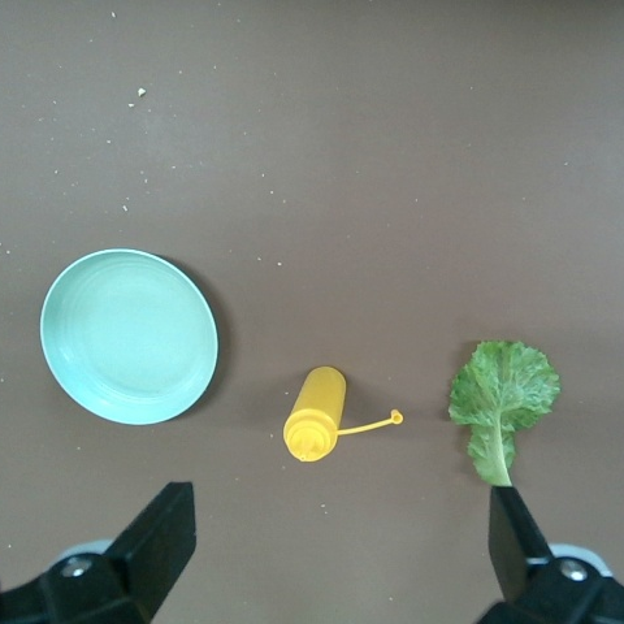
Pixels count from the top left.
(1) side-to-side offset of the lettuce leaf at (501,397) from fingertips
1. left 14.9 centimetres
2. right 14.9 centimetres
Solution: 2
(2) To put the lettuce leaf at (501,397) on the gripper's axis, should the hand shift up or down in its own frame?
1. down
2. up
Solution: 1
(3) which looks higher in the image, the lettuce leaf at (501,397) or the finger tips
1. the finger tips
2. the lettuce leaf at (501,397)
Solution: 2
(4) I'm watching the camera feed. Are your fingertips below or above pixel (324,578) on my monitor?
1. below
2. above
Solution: 2
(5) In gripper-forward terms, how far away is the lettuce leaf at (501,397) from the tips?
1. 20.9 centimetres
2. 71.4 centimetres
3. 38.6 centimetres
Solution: 3
